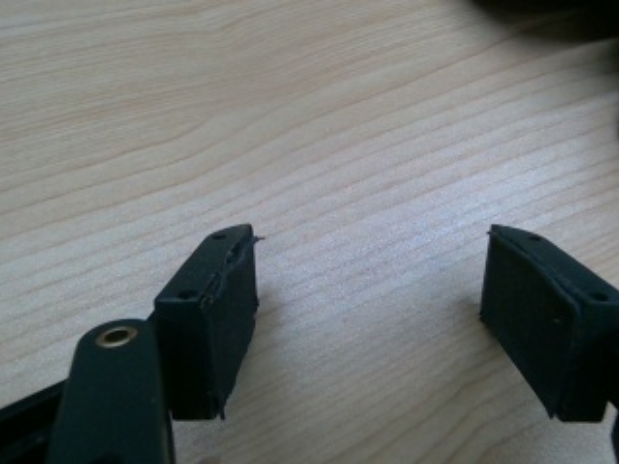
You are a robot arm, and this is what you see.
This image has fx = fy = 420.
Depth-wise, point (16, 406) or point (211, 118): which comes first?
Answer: point (16, 406)
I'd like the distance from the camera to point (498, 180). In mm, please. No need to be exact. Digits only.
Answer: 125
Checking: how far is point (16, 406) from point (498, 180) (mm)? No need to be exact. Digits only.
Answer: 125
